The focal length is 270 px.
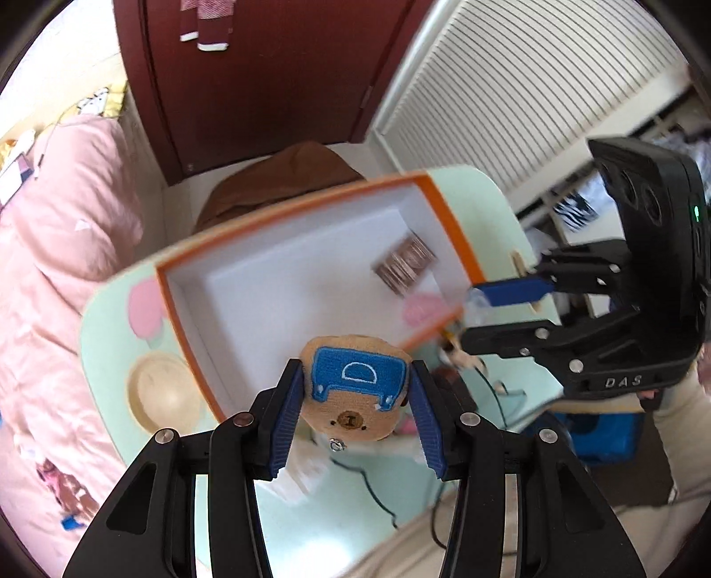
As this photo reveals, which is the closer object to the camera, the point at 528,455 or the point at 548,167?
the point at 528,455

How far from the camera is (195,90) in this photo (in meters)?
0.492

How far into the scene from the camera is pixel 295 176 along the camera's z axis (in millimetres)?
584

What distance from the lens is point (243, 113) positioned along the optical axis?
26.43 inches

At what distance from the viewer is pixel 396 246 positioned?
0.736 ft

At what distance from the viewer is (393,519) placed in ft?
0.615

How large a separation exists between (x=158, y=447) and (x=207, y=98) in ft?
2.848

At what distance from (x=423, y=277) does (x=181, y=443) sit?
0.209m

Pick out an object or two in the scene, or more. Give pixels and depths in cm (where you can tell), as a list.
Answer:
- blue cap (356, 387): 11.1 cm
- brown chair (285, 178): 57.8 cm
- pink quilted bed (53, 267)

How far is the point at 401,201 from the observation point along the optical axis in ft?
0.755

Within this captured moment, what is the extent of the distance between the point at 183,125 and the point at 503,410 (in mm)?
1000

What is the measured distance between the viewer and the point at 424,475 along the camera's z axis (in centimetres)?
20.1

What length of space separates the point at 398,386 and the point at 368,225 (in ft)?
0.484

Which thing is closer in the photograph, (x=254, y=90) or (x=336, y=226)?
(x=336, y=226)

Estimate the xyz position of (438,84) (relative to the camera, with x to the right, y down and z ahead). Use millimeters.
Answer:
(267, -668, 626)

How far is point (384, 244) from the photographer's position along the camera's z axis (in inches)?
8.72

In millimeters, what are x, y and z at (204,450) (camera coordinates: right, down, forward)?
(-44, 45, 63)

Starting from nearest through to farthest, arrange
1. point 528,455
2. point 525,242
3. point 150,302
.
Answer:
point 528,455 → point 150,302 → point 525,242
